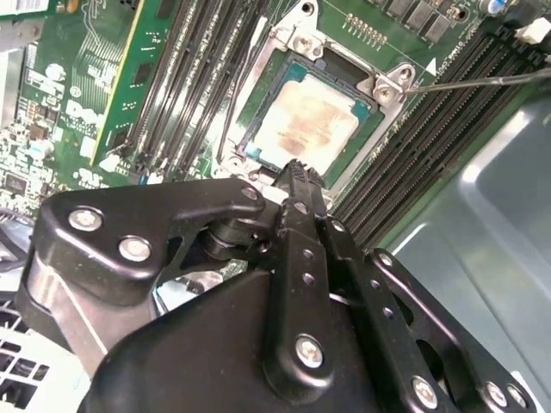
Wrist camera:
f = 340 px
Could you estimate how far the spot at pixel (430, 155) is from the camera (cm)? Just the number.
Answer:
19
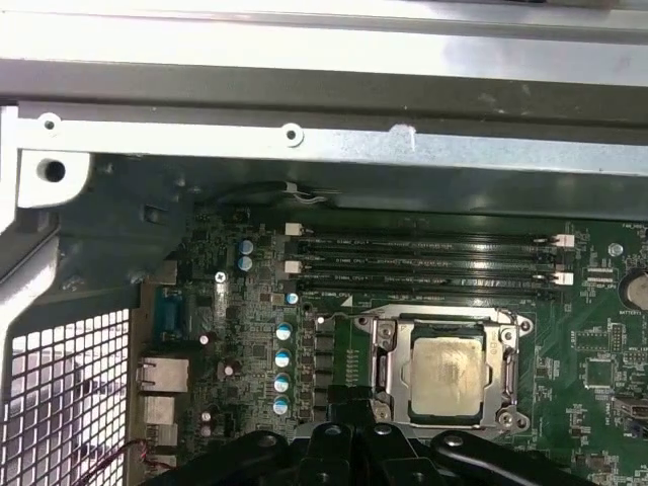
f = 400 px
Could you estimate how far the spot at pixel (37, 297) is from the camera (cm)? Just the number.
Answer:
10
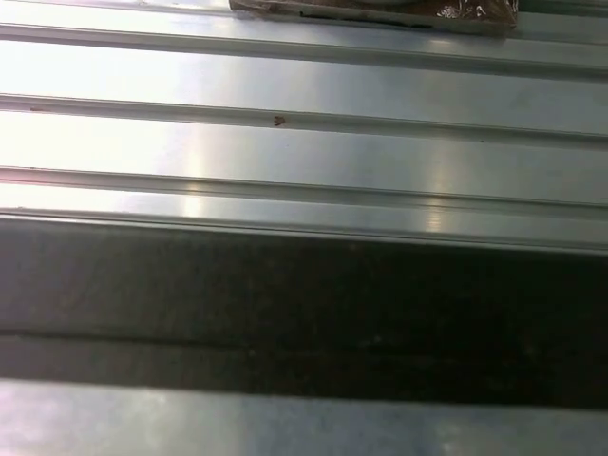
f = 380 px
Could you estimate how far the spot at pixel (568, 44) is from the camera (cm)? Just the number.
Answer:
21
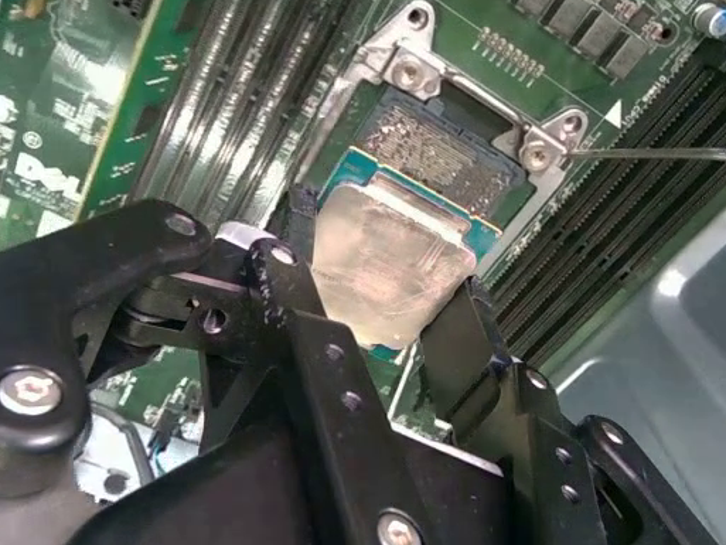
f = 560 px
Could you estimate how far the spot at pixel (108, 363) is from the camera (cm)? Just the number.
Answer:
9
